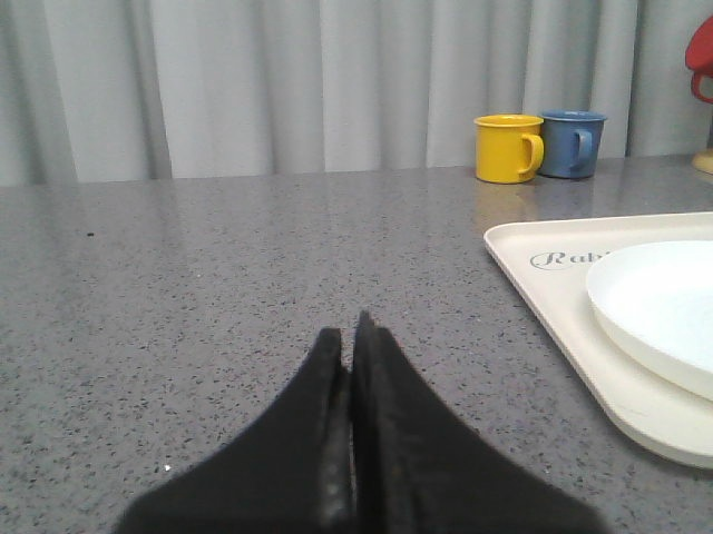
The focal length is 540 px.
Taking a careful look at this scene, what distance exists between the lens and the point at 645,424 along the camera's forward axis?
0.783 feet

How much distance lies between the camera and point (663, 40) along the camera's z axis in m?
0.702

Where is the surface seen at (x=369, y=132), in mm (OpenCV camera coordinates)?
(16, -143, 712)

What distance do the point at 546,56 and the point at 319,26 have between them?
0.936 feet

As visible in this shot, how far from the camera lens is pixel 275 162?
2.395 feet

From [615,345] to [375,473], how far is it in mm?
259

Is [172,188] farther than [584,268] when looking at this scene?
Yes

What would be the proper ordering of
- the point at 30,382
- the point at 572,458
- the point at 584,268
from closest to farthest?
the point at 572,458 < the point at 30,382 < the point at 584,268

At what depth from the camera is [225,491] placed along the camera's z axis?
0.197ft

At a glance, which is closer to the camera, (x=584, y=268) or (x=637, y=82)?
(x=584, y=268)

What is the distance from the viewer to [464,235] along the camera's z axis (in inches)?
18.75

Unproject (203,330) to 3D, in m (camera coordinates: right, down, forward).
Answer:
(-0.094, 0.054, 0.336)

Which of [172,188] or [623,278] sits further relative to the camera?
[172,188]

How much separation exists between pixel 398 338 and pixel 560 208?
0.295 meters

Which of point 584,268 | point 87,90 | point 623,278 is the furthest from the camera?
point 87,90

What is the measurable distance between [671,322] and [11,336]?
39.4cm

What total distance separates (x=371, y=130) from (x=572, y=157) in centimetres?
24.7

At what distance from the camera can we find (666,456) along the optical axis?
0.217 meters

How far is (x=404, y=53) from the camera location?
2.271 ft

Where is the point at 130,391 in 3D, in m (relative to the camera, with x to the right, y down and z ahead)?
(-0.115, 0.076, 0.280)

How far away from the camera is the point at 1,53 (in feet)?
2.162

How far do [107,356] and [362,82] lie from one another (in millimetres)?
485

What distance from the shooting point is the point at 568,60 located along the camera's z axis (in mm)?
700
